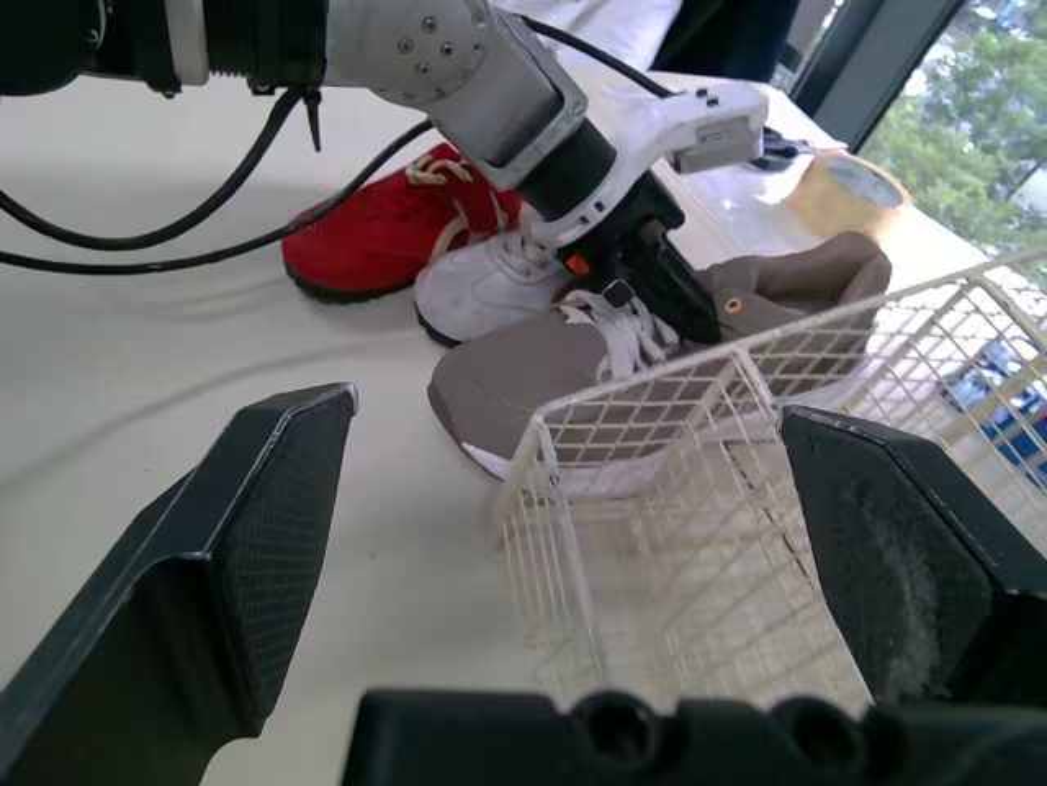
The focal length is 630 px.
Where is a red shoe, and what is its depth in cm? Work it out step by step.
Position in the image: (434, 208)
Opposite edges: (374, 184), (421, 268)
Span in the image = √((421 - 374)² + (268 - 184)²) = 96 px
Real span ≈ 5.7 cm
Depth = focal length · real span / span in the image = 630 · 5.7 / 96 = 37.4 cm
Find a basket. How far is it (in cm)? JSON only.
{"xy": [651, 533], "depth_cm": 29.4}
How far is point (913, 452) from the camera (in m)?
0.075
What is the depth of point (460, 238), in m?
0.382
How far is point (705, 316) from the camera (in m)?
0.316
